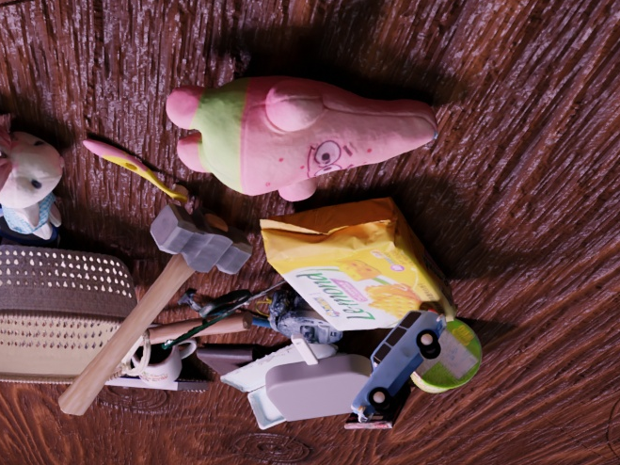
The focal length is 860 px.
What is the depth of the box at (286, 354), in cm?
135.2
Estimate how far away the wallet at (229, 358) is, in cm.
142.1
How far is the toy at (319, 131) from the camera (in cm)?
76.4
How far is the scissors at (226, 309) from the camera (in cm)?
108.4
